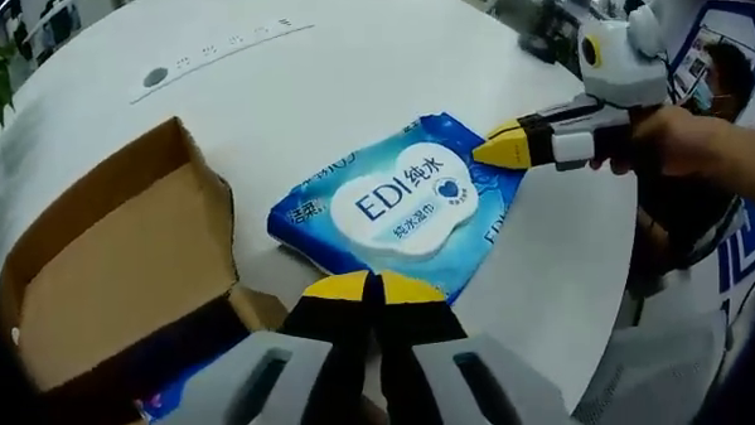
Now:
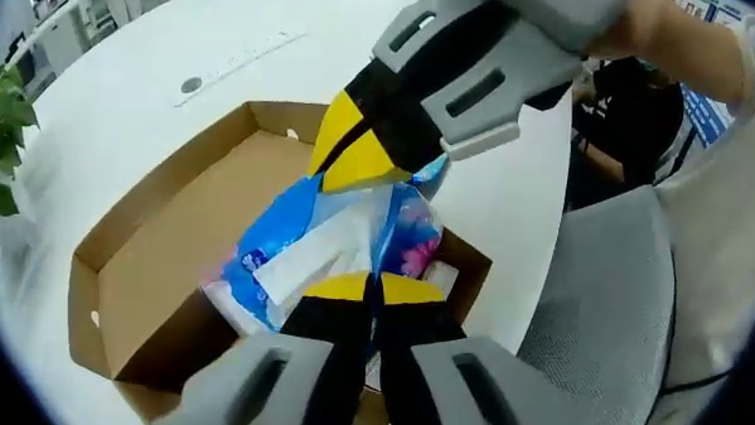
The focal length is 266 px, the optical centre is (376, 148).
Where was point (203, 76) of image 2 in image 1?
[171, 67]
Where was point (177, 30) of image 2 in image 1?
[175, 10]
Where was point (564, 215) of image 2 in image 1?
[610, 329]
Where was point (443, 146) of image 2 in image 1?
moved
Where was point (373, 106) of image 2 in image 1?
moved
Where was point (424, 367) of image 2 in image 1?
on the gripper
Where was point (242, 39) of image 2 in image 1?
[234, 25]
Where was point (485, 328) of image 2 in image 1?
out of view
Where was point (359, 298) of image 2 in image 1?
on the gripper
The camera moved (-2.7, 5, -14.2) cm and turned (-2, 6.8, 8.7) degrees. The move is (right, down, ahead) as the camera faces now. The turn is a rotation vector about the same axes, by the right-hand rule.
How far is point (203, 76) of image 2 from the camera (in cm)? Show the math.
In image 1: (171, 67)
Lens distortion: too large to triangulate
Depth ≈ 37.6 cm
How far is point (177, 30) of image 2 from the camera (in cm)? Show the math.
In image 1: (175, 10)
Lens distortion: too large to triangulate
Depth ≈ 46.3 cm
